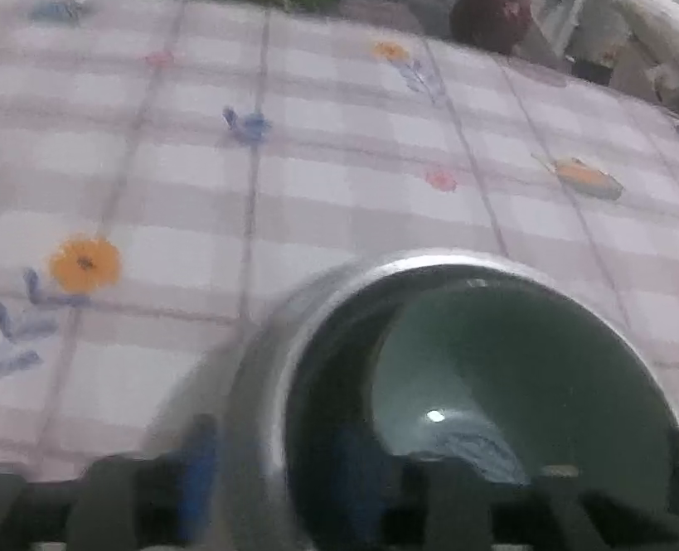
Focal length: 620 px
Input: What's the distance between the spot at pixel (198, 115) and the spot at pixel (315, 465), in cm? Round it. Answer in a sentence.
Output: The straight-line distance between the spot at pixel (198, 115) and the spot at pixel (315, 465) is 28 cm.
Input: what's the real distance the spot at pixel (533, 192) to the spot at pixel (21, 35)
Use cm. Round it. Answer in a sentence.
Output: The distance separating the spot at pixel (533, 192) and the spot at pixel (21, 35) is roughly 41 cm.
Input: So how far away from us is the spot at pixel (647, 540) in this picture, in cm? Round it. Answer in a sentence.
Output: The camera sees the spot at pixel (647, 540) at a depth of 8 cm.
